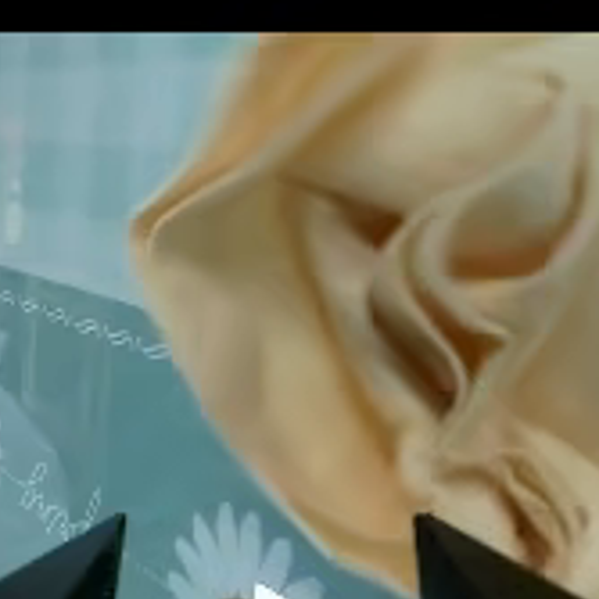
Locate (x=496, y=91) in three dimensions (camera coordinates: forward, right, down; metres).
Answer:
(0.256, 0.059, -0.062)

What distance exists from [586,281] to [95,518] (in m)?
0.33

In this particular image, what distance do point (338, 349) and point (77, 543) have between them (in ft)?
0.49

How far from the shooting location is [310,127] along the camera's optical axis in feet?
1.00

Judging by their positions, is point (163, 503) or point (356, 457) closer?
point (356, 457)

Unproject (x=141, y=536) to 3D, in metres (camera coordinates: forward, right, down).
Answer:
(0.425, -0.084, 0.126)

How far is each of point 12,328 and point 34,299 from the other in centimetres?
3.9

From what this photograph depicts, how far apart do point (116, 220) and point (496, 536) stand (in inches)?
10.70

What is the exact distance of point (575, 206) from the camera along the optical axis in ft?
0.77

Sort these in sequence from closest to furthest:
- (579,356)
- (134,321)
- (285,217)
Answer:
(579,356)
(285,217)
(134,321)

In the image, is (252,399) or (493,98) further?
(252,399)

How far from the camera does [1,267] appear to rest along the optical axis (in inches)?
21.77

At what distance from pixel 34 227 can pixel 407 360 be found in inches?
12.51

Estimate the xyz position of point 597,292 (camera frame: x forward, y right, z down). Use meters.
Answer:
(0.232, 0.082, -0.002)

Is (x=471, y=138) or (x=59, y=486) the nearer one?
(x=471, y=138)

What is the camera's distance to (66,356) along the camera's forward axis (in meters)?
0.49

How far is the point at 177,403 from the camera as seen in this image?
40.0cm

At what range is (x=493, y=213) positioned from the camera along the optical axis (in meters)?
0.25

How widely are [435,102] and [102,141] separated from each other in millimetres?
234

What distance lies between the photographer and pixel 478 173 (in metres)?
0.26

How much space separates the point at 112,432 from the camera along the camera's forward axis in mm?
447

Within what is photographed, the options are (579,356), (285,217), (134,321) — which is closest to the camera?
(579,356)

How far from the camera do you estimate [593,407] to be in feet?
0.77
